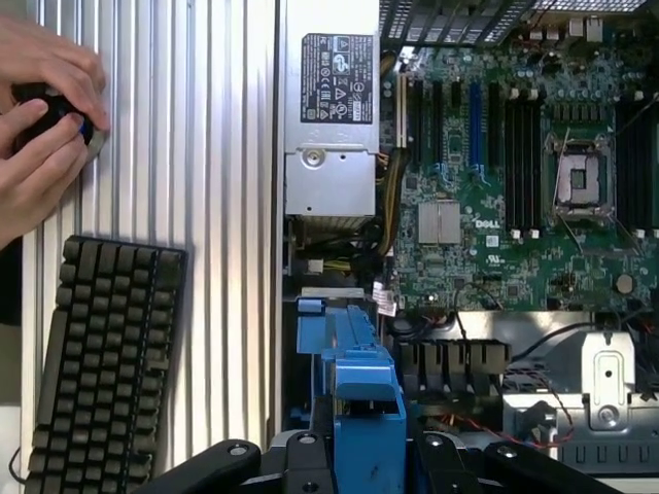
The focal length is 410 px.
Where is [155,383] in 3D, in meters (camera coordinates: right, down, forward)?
(-0.172, 0.131, 0.400)

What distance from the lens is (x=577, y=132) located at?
0.432 meters

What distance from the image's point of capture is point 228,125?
1.465ft

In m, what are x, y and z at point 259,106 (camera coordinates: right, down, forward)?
(-0.076, -0.161, 0.447)

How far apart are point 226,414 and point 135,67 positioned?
395 millimetres

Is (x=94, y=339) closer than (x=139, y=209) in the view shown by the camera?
Yes

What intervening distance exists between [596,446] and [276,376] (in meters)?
0.290

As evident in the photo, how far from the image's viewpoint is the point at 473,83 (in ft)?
1.403

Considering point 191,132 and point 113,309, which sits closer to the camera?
point 113,309

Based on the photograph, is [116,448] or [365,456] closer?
[365,456]

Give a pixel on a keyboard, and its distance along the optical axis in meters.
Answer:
(103,371), 0.398 meters

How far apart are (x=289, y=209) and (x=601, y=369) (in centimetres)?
30.2

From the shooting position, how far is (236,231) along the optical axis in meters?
0.445

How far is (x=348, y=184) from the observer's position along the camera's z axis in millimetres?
280

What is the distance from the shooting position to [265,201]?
44.4 centimetres

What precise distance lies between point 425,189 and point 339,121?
177 millimetres

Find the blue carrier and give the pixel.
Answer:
(355, 376)

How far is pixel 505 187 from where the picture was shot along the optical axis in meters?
0.429

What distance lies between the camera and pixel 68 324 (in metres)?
0.402
